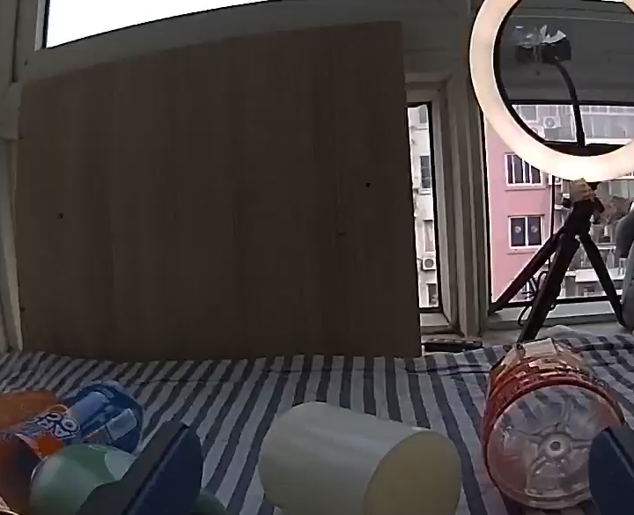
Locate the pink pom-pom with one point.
not visible
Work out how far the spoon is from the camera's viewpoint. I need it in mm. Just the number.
spoon not visible
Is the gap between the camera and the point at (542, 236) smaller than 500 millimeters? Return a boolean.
false
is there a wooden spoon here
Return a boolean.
false
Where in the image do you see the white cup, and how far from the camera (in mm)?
(360, 484), 226 millimeters
